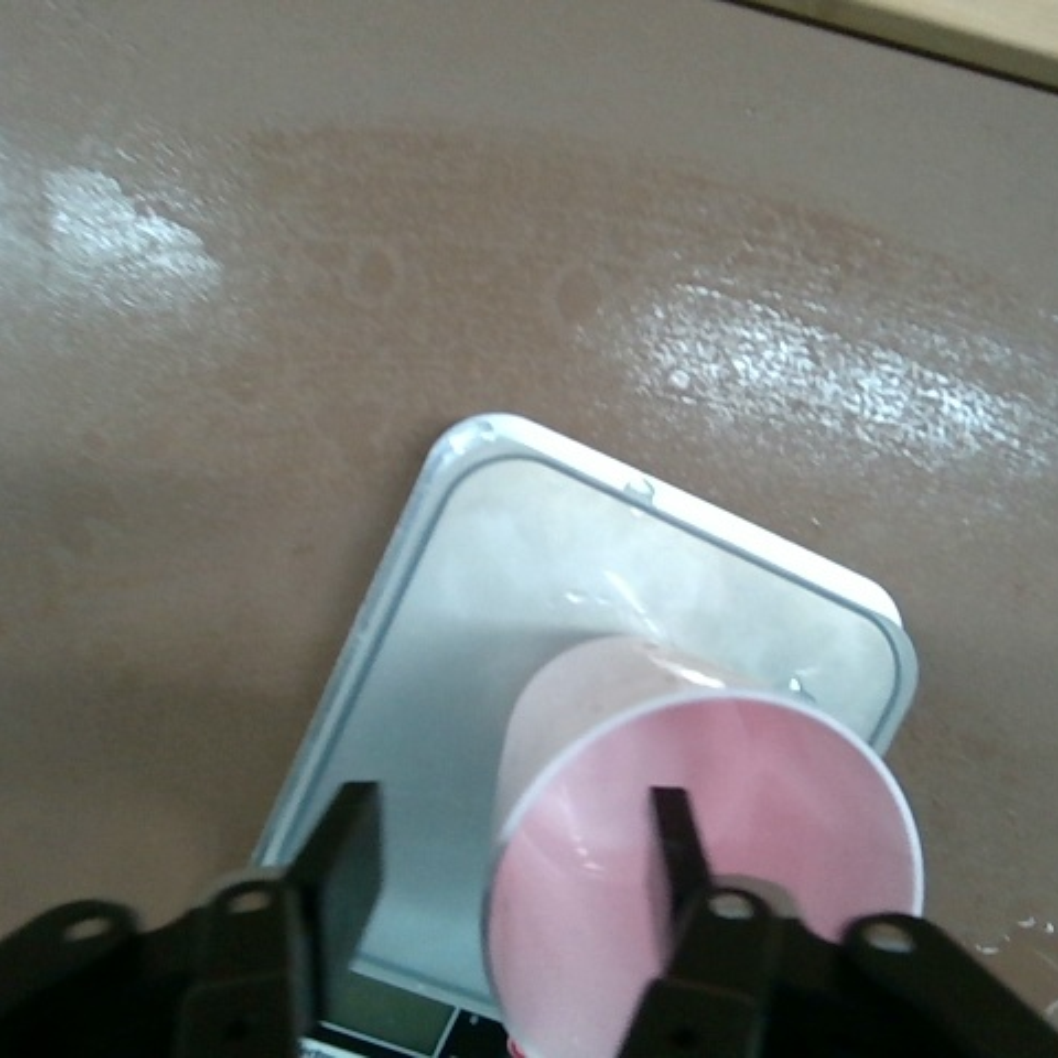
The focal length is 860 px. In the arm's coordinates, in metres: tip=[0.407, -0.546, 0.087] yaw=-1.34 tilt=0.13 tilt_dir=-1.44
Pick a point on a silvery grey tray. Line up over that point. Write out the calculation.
Silvery grey tray: at (516, 552)
Spot straight below the gripper: (512, 856)
Gap right in the image ≈ 0.006 m
Gap up in the image ≈ 0.054 m
Image right, in the arm's axes = (cos(yaw), sin(yaw)) = (cos(-1.34), sin(-1.34)) = (0.229, -0.973)
Image up, in the arm's axes = (-sin(yaw), cos(yaw)) = (0.973, 0.229)
Move = gap right × image right + gap up × image up = 0.006 × (0.229, -0.973) + 0.054 × (0.973, 0.229) = (0.054, 0.007) m
New position = tip + move = (0.407, -0.546) + (0.054, 0.007) = (0.461, -0.539) m
Distance to move = √(0.054² + 0.007²) = 0.054 m
Already lined up (within 0.02 m)? 0.054 ≥ 0.02, so no
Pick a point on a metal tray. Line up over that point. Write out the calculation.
Metal tray: at (461, 662)
Spot straight below the gripper: (512, 856)
Gap right in the image ≈ -0.008 m
Gap up in the image ≈ 0.027 m
Image right, in the arm's axes = (cos(yaw), sin(yaw)) = (cos(-1.34), sin(-1.34)) = (0.229, -0.973)
Image up, in the arm's axes = (-sin(yaw), cos(yaw)) = (0.973, 0.229)
Move = gap right × image right + gap up × image up = -0.008 × (0.229, -0.973) + 0.027 × (0.973, 0.229) = (0.024, 0.014) m
New position = tip + move = (0.407, -0.546) + (0.024, 0.014) = (0.431, -0.532) m
Distance to move = √(0.024² + 0.014²) = 0.028 m
Already lined up (within 0.02 m)? 0.028 ≥ 0.02, so no
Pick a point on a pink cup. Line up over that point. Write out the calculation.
Pink cup: at (792, 799)
Spot straight below the gripper: (512, 856)
Gap right in the image ≈ 0.065 m
Gap up in the image ≈ 0.000 m
Image right, in the arm's axes = (cos(yaw), sin(yaw)) = (cos(-1.34), sin(-1.34)) = (0.229, -0.973)
Image up, in the arm's axes = (-sin(yaw), cos(yaw)) = (0.973, 0.229)
Move = gap right × image right + gap up × image up = 0.065 × (0.229, -0.973) + 0.000 × (0.973, 0.229) = (0.015, -0.063) m
New position = tip + move = (0.407, -0.546) + (0.015, -0.063) = (0.422, -0.609) m
Distance to move = √(0.015² + (-0.063)²) = 0.065 m
Already lined up (within 0.02 m)? 0.065 ≥ 0.02, so no
